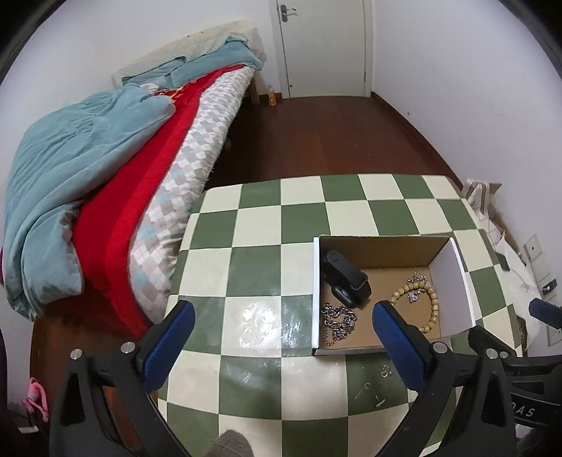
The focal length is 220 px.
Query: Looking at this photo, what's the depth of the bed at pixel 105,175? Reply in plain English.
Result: The scene depth at the bed at pixel 105,175 is 40.1 cm.
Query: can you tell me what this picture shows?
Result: a bedroom with a checkered table holding an open box of jewelry and a black item, dark robot gripper parts in the foreground, and a bed with blue and red covers to the left.
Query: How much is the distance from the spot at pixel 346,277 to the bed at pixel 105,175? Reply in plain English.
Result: As the crow flies, the spot at pixel 346,277 to the bed at pixel 105,175 is 59.8 cm.
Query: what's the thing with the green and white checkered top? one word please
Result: table
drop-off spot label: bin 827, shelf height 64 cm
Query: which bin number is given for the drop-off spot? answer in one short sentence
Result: the drop-off spot is bin 827.
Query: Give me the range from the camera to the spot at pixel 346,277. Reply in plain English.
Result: The spot at pixel 346,277 sits 22.3 cm from the camera.
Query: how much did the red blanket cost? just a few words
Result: can't tell from the photo
